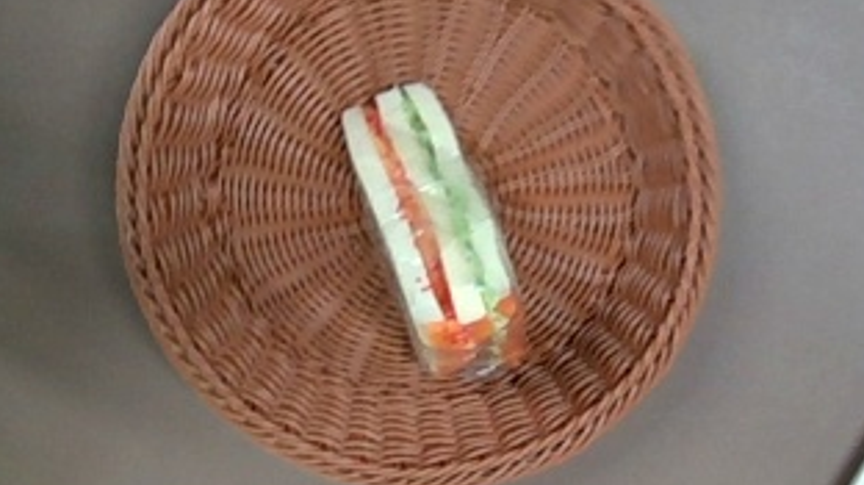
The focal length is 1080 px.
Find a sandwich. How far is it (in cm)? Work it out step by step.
Location: (438, 220)
Edge pixels: (387, 88), (487, 373)
Apparent size = √((487 - 387)² + (373 - 88)²) = 302 px
Real size ≈ 14.4 cm
Depth = focal length × real size / apparent size = 1080 × 14.4 / 302 = 51.5 cm
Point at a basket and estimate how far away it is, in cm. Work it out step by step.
Location: (222, 187)
Edge pixels: (117, 194), (718, 194)
Apparent size = 718 - 117 = 601 px
Real size ≈ 29.4 cm
Depth = focal length × real size / apparent size = 1080 × 29.4 / 601 = 52.8 cm
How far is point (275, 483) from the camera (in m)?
0.616
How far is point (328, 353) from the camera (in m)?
0.582
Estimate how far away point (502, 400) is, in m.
0.573
